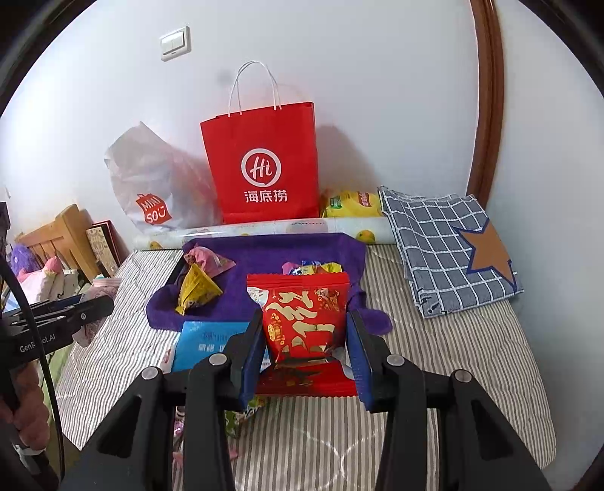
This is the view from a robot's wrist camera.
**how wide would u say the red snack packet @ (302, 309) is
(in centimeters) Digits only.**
3.7

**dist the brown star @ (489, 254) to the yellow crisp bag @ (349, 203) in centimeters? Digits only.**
33.9

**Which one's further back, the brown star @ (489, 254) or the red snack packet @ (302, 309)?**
brown star

